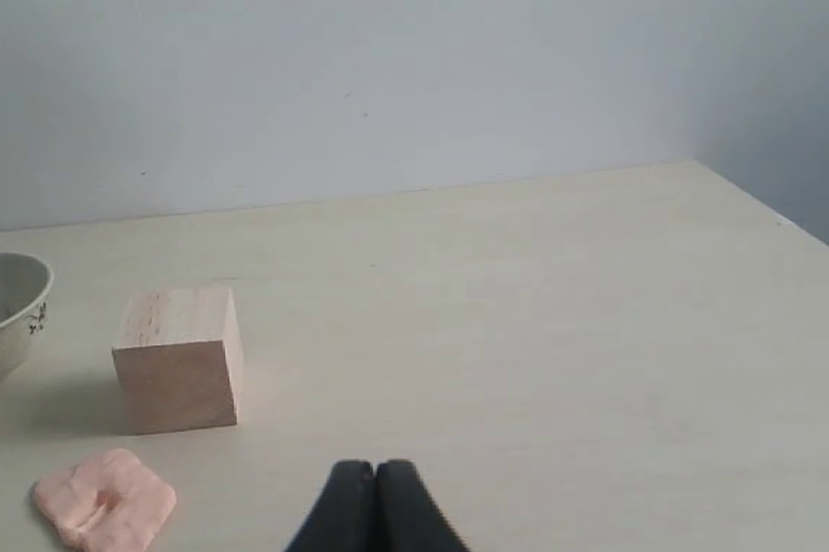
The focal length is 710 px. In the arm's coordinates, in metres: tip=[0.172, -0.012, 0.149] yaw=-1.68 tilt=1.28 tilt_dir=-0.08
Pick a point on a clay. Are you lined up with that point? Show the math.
Clay: at (103, 508)
Going straight down, the gripper lands: below the image
Offset right in the image ≈ -0.141 m
Offset up in the image ≈ 0.151 m
Image right, in the arm's axes = (cos(yaw), sin(yaw)) = (cos(-1.68), sin(-1.68)) = (-0.109, -0.994)
Image up, in the arm's axes = (-sin(yaw), cos(yaw)) = (0.994, -0.109)
Move = offset right · image right + offset up · image up = -0.141 · (-0.109, -0.994) + 0.151 · (0.994, -0.109) = (0.165, 0.124) m
Goal = tip + move = (0.172, -0.012) + (0.165, 0.124) = (0.337, 0.112) m
Distance to move = √(0.165² + 0.124²) = 0.206 m
Lined up (within 0.02 m)? 0.206 ≥ 0.02, so no
